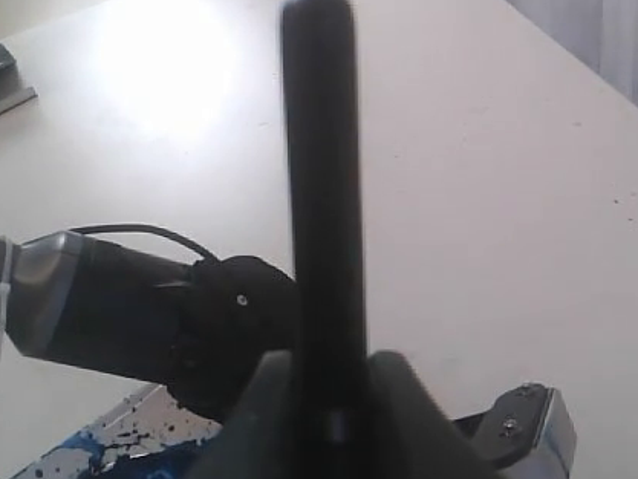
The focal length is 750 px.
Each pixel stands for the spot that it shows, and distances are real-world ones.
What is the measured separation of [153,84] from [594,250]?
530mm

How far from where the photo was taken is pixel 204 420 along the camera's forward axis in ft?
1.667

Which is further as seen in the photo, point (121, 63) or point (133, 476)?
point (121, 63)

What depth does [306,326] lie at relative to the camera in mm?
101

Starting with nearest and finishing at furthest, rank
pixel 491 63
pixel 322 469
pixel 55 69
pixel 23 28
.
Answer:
pixel 322 469 < pixel 491 63 < pixel 55 69 < pixel 23 28

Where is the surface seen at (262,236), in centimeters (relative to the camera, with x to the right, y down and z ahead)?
(-4.8, -0.3, 63.8)

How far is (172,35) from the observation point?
3.058 feet

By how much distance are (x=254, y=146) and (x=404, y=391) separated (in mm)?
643

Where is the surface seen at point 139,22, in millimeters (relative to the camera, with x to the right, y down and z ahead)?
(-235, -285, 981)

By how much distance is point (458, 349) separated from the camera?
0.514 meters

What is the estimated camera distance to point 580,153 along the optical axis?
62.0cm

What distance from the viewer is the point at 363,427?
4.08 inches

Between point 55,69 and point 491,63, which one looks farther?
point 55,69

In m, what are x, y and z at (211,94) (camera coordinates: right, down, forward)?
(-0.117, -0.159, 0.816)

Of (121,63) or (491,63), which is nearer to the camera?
(491,63)

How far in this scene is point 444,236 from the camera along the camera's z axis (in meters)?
0.590

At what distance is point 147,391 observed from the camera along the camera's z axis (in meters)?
0.526

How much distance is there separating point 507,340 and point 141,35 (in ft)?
2.140

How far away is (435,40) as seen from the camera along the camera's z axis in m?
0.792

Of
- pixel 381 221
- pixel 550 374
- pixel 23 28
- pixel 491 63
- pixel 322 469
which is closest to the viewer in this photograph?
pixel 322 469

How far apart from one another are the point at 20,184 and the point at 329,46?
754mm

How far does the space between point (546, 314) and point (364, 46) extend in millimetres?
408

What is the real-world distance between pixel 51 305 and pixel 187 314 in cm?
5.8
